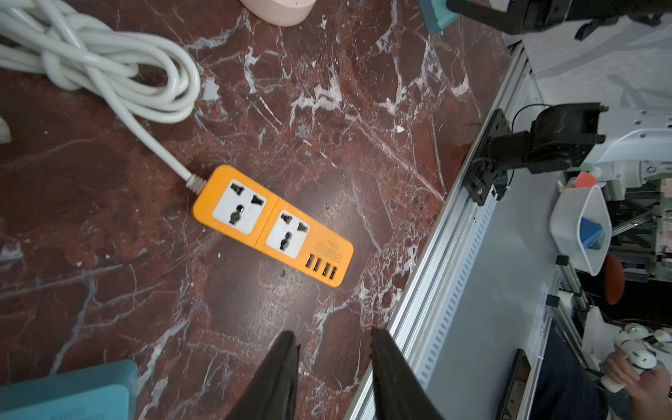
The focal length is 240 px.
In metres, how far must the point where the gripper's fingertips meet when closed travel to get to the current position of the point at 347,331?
0.223

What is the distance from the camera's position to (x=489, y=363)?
0.479m

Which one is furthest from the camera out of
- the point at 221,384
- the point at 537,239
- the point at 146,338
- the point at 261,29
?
the point at 537,239

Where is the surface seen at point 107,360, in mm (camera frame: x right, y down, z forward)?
(-173, 108, 178)

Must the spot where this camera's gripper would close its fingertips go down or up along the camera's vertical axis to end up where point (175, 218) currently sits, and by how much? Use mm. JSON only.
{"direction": "up", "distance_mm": 43}

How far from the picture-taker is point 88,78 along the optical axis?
0.511 ft

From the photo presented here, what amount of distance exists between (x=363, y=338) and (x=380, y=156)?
22.9 centimetres

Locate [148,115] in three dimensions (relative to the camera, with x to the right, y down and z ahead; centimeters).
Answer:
(-13.9, -6.5, 17.5)

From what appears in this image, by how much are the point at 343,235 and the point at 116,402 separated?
227mm

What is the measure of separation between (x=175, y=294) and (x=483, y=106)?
57.7 cm

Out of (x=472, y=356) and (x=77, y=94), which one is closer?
(x=77, y=94)

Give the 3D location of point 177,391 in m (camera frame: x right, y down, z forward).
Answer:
(-0.135, 0.147, 0.202)

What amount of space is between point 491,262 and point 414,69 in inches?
15.14

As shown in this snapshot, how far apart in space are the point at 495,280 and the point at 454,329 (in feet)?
0.529

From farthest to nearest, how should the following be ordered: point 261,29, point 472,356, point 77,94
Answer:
point 472,356 → point 261,29 → point 77,94

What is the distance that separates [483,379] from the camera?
0.467 meters

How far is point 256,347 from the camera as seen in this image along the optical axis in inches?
9.34

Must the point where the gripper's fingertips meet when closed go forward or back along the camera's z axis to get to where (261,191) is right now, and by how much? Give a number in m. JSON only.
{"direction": "forward", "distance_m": 0.114}

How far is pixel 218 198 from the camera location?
0.628 feet

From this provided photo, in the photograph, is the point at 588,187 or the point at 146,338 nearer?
the point at 146,338

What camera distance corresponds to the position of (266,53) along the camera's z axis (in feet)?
0.796

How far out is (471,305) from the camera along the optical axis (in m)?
0.444

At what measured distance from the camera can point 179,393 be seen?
202mm

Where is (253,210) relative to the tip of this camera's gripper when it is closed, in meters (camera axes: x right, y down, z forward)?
(-0.071, -0.049, 0.110)

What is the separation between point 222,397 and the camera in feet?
0.724

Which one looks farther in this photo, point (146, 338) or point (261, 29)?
point (261, 29)

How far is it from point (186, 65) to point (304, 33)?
0.146 meters
